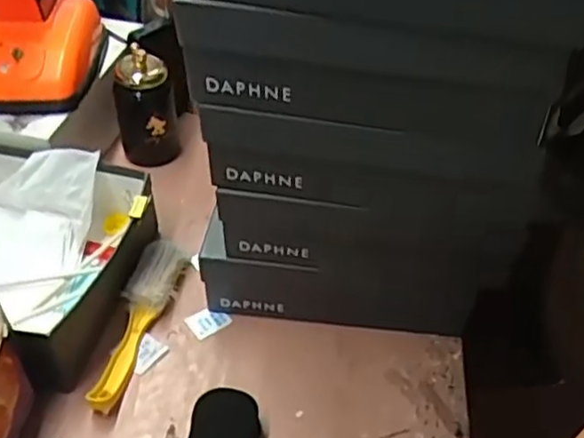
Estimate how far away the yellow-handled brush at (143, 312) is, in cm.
77.5
